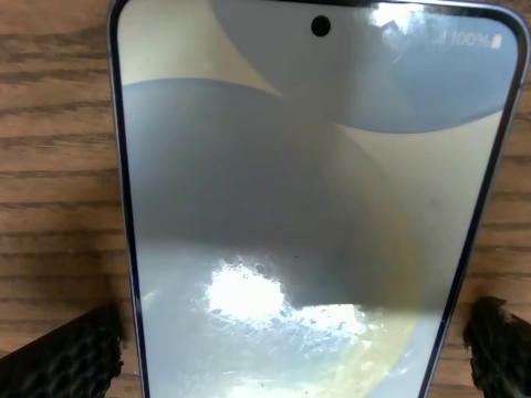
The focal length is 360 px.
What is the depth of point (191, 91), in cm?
6.6
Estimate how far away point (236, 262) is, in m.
0.080
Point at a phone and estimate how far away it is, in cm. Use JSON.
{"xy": [315, 199], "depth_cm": 7.3}
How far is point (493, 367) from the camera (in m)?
0.089
